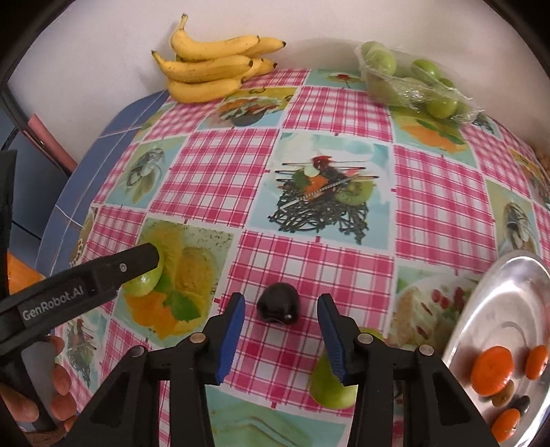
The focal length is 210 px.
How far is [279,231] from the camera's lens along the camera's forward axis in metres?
0.165

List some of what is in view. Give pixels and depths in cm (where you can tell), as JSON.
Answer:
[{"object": "small dark plum-like fruit", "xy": [278, 307], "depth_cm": 12.3}, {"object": "counter", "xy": [343, 103], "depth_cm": 21.9}, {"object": "round steel plate", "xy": [481, 302]}, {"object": "larger green fruit", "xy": [331, 388], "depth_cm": 9.1}]

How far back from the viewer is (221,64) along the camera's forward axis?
217mm

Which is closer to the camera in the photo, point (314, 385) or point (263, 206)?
point (314, 385)

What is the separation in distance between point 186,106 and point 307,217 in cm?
31.2

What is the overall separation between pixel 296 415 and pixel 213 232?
0.159 metres

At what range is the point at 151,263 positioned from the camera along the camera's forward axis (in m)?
0.126

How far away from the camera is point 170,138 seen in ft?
0.816

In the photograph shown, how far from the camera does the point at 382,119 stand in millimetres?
195

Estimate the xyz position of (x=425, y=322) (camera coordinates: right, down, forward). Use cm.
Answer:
(10.7, 5.8, 11.9)

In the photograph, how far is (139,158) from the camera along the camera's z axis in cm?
25.0

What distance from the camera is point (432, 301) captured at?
0.403ft

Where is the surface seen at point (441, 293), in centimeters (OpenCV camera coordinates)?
(12.4, 3.9, 12.3)

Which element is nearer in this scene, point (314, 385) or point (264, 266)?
point (314, 385)

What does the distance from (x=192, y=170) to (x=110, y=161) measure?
239 mm

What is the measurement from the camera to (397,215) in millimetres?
152

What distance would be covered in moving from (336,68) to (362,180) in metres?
0.264

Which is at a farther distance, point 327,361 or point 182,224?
point 182,224
